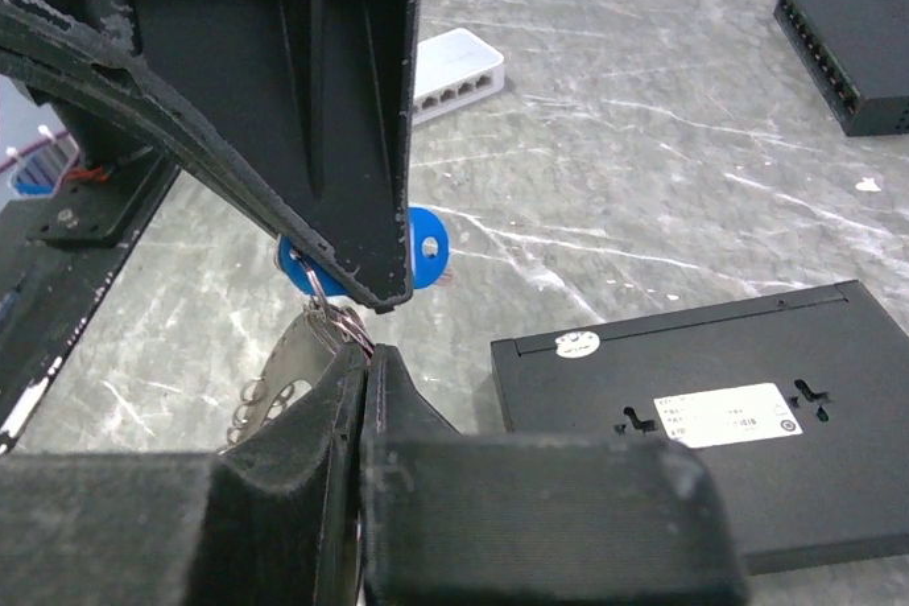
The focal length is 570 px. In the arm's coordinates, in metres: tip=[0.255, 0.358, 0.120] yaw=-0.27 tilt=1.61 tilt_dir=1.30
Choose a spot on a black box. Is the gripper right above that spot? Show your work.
Black box: pixel (830, 487)
Spot straight below the gripper: (422, 517)
Offset right in the picture ~ 0.140 m
Offset up in the picture ~ -0.008 m (as if seen from straight overhead; perspective puts the point's pixel above the landing spot)
Picture right, in the arm's axes = (cos(yaw), sin(yaw)) = (cos(-0.27), sin(-0.27)) = (0.964, -0.267)
Picture up, in the arm's axes = (-sin(yaw), cos(yaw)) = (0.267, 0.964)
Move = offset right * picture right + offset up * picture up = 0.140 * (0.964, -0.267) + (-0.008) * (0.267, 0.964) = (0.133, -0.045) m
Goal = tip + move = (0.255, 0.358) + (0.133, -0.045) = (0.388, 0.313) m
Length of the move = sqrt(0.133**2 + (-0.045)**2) = 0.140 m
Lined up (within 0.02 m)? 0.140 >= 0.02, so no
